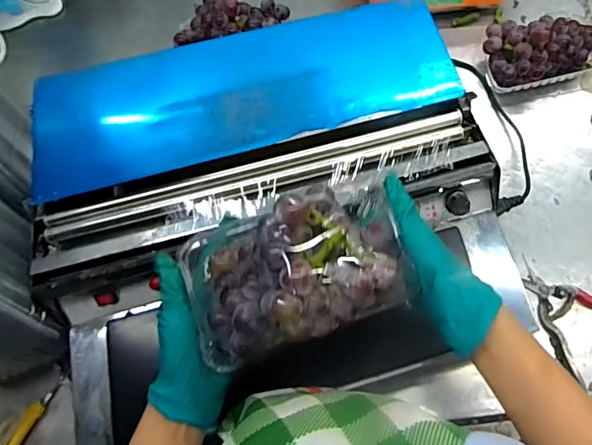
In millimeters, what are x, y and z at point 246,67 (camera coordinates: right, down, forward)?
(-58, -194, 593)

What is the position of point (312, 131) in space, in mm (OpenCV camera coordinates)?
(21, -101, 519)

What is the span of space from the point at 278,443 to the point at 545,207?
0.516 meters

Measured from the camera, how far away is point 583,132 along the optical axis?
0.661m

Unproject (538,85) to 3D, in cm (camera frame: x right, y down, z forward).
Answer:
(39.3, -22.2, 69.2)

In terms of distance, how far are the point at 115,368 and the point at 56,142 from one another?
25.4 cm

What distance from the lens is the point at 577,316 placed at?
580mm

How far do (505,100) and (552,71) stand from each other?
3.28 inches

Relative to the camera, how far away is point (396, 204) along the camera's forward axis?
38.7cm

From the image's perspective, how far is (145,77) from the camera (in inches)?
24.11

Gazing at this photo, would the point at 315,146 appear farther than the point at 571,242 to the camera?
No

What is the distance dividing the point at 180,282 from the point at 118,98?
0.285 metres

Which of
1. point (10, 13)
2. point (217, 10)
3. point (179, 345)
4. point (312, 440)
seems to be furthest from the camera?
point (10, 13)

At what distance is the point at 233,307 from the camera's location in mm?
357

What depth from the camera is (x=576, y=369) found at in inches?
21.52

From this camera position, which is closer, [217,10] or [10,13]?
[217,10]

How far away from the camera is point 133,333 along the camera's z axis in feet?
1.811

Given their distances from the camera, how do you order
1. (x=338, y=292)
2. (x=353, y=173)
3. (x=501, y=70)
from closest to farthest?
(x=338, y=292) < (x=353, y=173) < (x=501, y=70)

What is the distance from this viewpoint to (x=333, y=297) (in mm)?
354

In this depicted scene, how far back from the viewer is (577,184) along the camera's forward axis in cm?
63.2

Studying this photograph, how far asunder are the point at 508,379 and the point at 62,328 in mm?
474

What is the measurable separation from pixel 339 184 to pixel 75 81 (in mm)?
355

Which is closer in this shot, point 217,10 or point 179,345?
point 179,345
